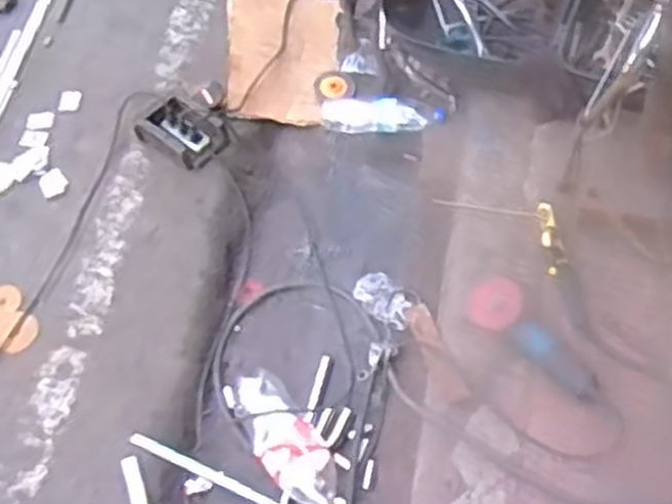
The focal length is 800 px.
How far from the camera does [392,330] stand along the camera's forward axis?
1627 millimetres

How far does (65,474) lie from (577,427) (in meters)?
0.923

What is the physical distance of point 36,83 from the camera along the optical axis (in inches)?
79.54

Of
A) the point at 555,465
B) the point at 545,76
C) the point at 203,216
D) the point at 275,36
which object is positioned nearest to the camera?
the point at 555,465

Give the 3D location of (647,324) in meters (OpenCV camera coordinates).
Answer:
(0.563, 0.132, 1.377)

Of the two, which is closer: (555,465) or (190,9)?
(555,465)

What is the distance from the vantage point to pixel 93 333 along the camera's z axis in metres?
1.695

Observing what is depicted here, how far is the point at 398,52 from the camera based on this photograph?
6.022ft

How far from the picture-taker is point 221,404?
161.8 centimetres

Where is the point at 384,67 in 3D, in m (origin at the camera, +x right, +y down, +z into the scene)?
(0.120, -0.435, 1.899)

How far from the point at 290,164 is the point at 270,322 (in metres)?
0.394

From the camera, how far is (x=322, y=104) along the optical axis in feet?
6.222

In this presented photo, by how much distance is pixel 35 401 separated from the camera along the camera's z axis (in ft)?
5.408

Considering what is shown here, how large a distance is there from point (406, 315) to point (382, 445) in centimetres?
25.8

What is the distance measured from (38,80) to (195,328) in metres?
0.761

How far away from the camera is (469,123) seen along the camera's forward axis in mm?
1674

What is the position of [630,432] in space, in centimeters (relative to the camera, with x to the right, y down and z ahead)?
(48.4, 29.9, 126.1)

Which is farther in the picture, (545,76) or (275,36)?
(275,36)

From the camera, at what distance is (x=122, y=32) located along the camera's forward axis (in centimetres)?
210.9

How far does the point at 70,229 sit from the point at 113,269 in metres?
0.165

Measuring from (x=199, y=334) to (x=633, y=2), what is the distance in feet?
3.710

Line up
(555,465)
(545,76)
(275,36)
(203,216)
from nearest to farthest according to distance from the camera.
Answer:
(555,465), (545,76), (203,216), (275,36)

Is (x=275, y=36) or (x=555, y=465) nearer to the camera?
(x=555, y=465)
